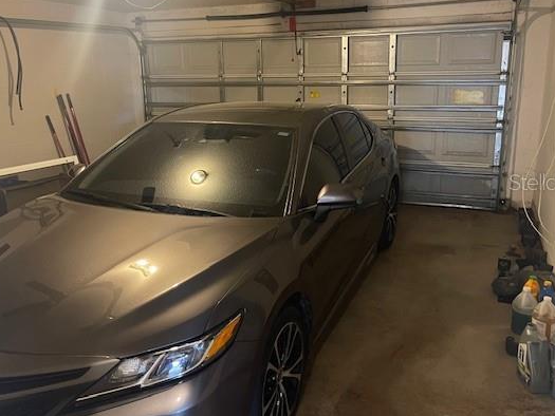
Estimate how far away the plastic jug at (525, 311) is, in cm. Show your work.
Edge pixels: (529, 290), (513, 333)
True size ~ 27.7 cm
Apparent size = sqrt((529 - 513)**2 + (333 - 290)**2) = 46 px
Focal length ~ 520 px
Distance = focal length * true size / apparent size = 520 * 27.7 / 46 = 313.1 cm
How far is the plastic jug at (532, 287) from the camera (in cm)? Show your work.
Edge pixels: (525, 281), (539, 294)
True size ~ 11.4 cm
Apparent size = sqrt((539 - 525)**2 + (294 - 281)**2) = 19 px
Distance = focal length * true size / apparent size = 520 * 11.4 / 19 = 312.0 cm
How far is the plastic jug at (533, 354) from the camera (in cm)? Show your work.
Edge pixels: (532, 323), (532, 392)
True size ~ 34.7 cm
Apparent size = 392 - 323 = 69 px
Distance = focal length * true size / apparent size = 520 * 34.7 / 69 = 261.5 cm
